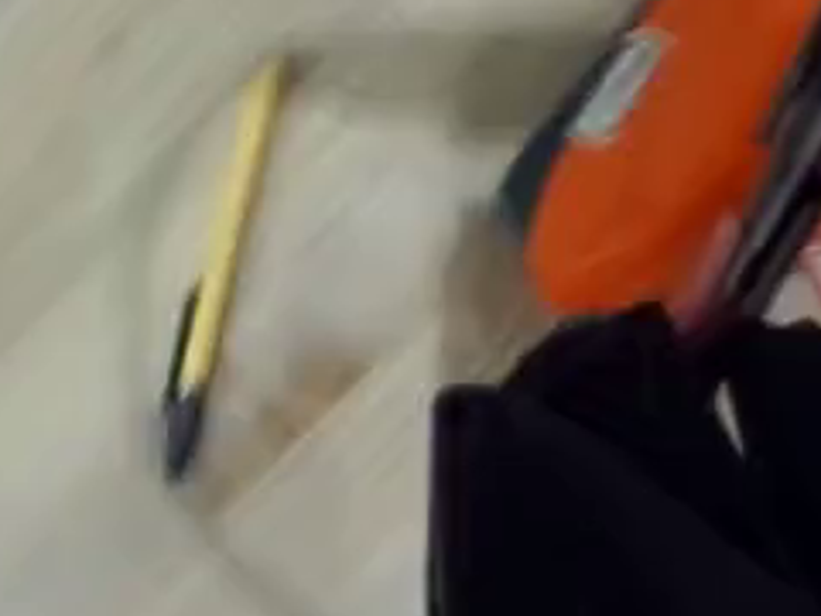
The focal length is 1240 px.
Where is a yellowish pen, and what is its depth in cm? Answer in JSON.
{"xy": [203, 316], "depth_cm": 43.2}
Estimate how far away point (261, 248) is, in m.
0.438
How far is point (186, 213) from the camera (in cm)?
43.9
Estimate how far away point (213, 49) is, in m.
0.437
